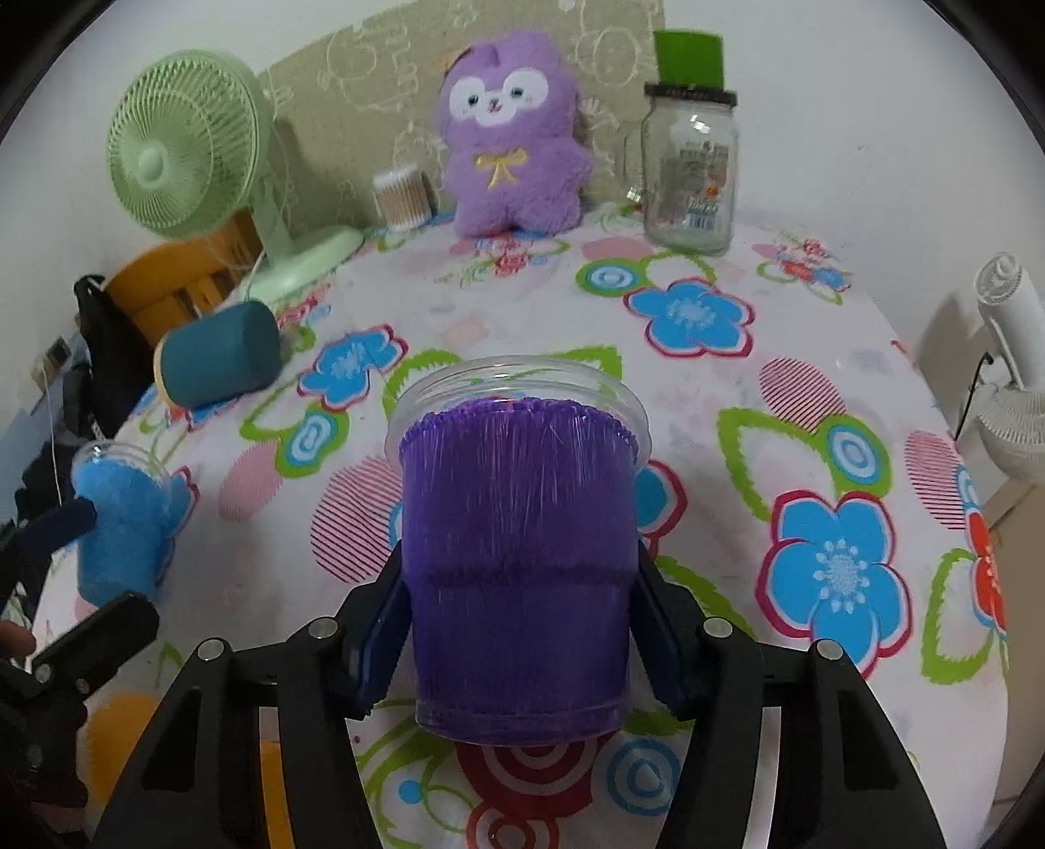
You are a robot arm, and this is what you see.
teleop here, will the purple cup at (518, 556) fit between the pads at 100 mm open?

Yes

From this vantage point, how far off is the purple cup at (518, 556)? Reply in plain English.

About 76 mm.

